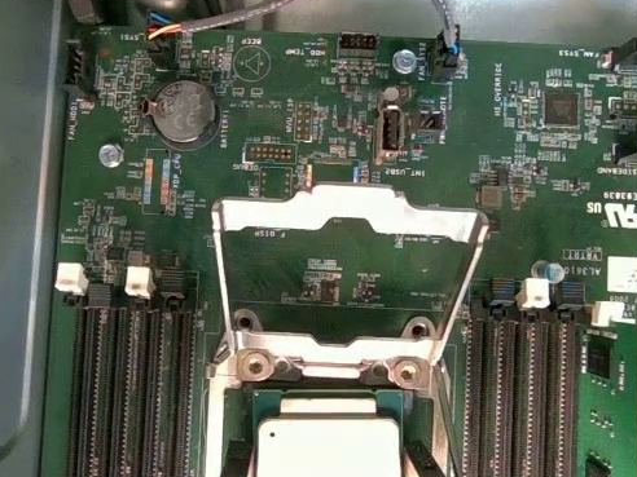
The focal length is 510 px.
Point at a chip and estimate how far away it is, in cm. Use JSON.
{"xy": [561, 104], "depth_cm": 16.6}
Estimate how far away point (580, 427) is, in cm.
15.3
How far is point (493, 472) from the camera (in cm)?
15.7
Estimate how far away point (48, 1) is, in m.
0.158
